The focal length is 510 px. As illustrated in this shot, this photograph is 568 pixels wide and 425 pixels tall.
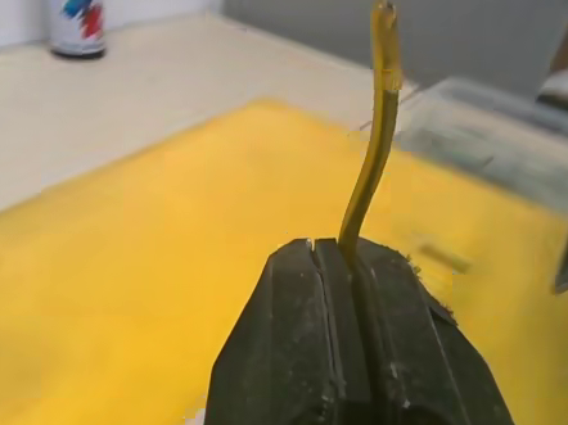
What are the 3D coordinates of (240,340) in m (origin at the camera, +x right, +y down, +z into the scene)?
(-0.006, 0.017, 0.067)

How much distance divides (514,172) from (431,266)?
0.206m

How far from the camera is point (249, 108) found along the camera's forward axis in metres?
0.508

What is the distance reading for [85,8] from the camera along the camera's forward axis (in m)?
0.537

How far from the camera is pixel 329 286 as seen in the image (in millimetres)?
72

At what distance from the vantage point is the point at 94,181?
363 mm

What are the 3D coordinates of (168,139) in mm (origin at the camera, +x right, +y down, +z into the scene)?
(-98, -62, 430)

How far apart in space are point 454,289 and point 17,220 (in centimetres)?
28.1

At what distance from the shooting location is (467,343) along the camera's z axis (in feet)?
0.218

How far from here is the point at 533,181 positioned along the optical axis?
48.0cm

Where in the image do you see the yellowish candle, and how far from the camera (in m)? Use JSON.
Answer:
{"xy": [383, 122], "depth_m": 0.081}

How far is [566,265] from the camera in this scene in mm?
169

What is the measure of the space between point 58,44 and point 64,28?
0.066 feet

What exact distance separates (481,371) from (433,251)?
0.304 m

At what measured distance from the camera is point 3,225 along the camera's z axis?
0.310 metres
